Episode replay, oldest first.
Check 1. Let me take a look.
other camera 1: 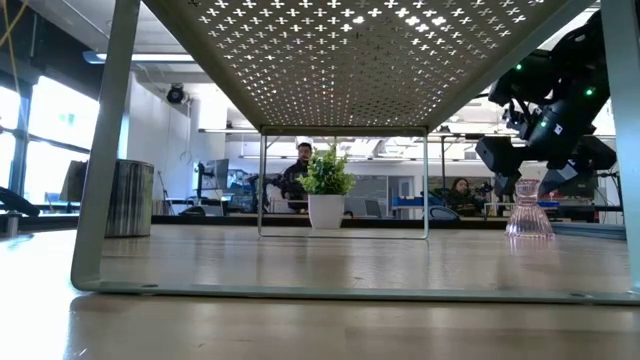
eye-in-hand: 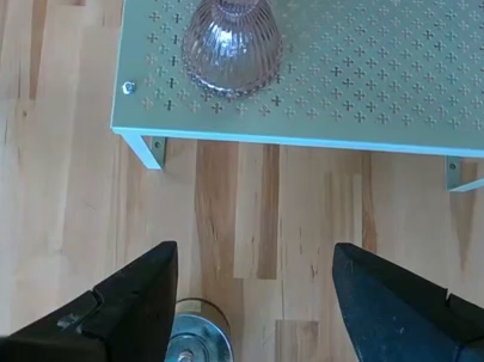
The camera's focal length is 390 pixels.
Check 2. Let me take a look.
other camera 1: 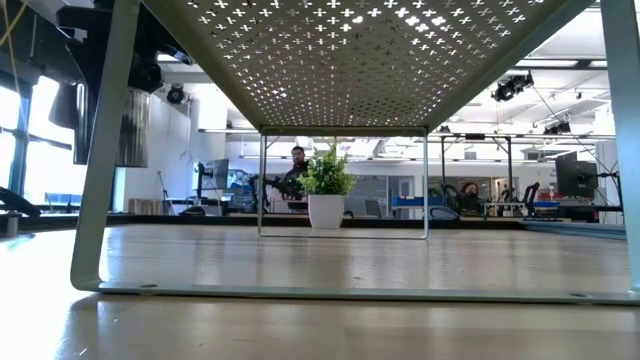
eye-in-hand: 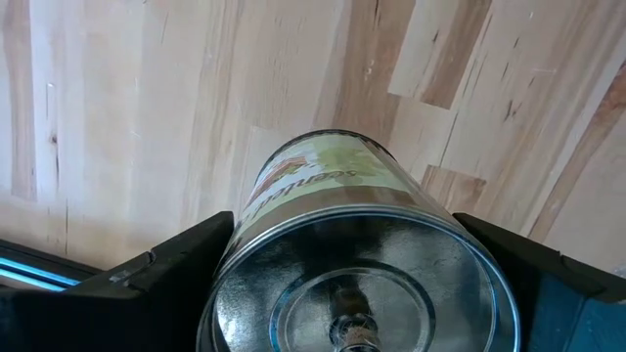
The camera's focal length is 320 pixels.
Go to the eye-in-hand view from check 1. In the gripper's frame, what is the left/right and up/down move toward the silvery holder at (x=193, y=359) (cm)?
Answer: 3.5 to the left and 16.8 down
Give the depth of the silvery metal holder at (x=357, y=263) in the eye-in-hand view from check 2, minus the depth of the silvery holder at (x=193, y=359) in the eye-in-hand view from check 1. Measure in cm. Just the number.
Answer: -23.2
